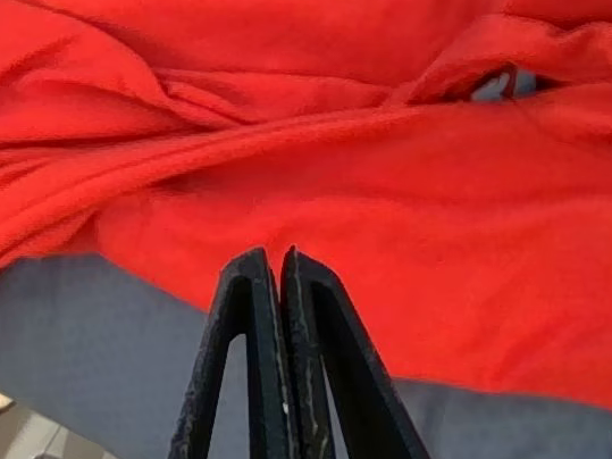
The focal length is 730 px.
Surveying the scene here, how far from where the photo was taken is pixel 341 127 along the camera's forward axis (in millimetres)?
271

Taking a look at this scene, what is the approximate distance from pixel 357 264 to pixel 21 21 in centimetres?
19.7

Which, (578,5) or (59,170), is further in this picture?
(59,170)

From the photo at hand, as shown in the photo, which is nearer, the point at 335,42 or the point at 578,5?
the point at 578,5

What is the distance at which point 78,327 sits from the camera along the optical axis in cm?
33.6

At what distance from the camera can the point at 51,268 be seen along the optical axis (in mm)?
338

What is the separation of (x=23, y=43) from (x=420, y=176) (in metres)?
0.193

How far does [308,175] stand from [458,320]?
7.8 centimetres

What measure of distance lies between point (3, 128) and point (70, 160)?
0.055 m

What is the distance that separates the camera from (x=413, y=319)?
0.886 ft

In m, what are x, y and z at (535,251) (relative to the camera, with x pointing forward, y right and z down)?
(0.261, 0.076, 0.008)

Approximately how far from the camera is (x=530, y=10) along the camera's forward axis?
0.813 feet

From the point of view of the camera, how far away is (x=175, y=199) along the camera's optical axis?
294mm

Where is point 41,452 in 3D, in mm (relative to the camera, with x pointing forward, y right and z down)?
(699, -268, 225)

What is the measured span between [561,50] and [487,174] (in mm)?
46

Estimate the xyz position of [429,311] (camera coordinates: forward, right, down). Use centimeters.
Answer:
(26.9, 4.3, 3.0)

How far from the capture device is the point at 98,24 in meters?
0.337

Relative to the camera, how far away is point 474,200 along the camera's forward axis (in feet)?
0.896

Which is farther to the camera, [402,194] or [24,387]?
[24,387]

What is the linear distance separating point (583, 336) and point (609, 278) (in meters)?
0.020

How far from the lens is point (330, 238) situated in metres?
0.280
